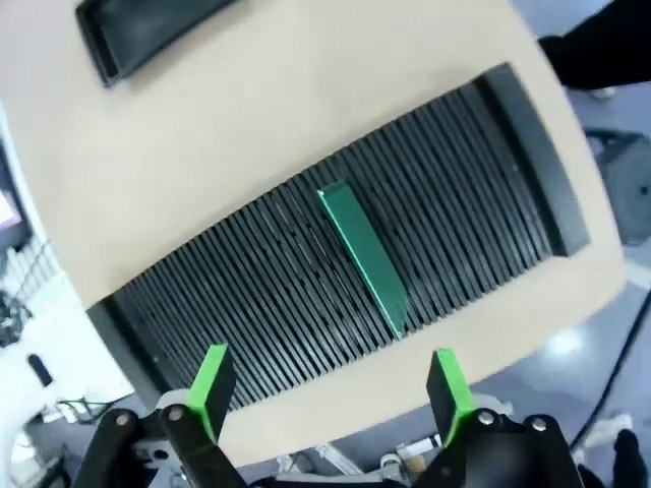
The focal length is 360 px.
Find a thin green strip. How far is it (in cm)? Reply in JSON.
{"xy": [363, 257], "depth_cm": 26.3}
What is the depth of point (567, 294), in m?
0.331
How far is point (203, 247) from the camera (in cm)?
33.1
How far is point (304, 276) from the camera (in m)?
0.329
